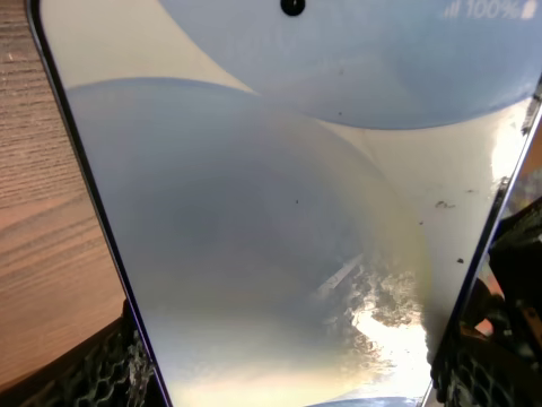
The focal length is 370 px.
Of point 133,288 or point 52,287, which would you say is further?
point 52,287

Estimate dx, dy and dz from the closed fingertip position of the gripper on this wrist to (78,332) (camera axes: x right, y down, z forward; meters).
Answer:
(-0.163, 0.072, 0.216)

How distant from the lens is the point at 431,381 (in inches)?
3.60

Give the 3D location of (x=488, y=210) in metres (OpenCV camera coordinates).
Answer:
(0.039, 0.001, 0.062)

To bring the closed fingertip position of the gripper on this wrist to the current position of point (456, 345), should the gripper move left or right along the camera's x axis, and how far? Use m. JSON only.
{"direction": "right", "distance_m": 0.036}

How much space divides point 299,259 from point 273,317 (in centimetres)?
1.7

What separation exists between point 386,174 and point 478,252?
0.03m

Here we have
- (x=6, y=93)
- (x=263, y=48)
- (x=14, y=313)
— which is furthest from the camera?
(x=14, y=313)

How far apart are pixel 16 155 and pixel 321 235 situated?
0.17 metres

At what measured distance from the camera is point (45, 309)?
0.881ft

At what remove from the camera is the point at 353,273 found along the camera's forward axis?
0.234 ft

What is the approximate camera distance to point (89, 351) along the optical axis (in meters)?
0.07

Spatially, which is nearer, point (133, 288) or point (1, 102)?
point (133, 288)

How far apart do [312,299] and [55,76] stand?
5.9 centimetres

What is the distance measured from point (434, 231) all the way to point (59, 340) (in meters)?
0.33

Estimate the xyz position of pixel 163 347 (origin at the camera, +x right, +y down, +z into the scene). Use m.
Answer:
(-0.025, 0.033, 0.086)

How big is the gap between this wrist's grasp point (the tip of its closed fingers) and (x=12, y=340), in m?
0.27

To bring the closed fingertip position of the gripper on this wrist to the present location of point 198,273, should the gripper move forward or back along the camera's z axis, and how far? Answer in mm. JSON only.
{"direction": "back", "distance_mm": 21}

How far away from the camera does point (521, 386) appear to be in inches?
2.30

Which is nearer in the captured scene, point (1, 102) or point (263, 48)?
point (263, 48)

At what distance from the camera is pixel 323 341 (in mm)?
83

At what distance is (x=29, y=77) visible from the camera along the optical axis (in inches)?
6.26

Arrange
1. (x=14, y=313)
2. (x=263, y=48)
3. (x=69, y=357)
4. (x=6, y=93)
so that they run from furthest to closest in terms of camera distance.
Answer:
(x=14, y=313), (x=6, y=93), (x=69, y=357), (x=263, y=48)

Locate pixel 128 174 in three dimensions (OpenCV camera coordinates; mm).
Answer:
(-24, -5, 63)

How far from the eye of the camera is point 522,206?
2.865 feet

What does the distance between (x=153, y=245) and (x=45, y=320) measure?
10.33 inches

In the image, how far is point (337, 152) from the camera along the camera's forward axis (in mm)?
58
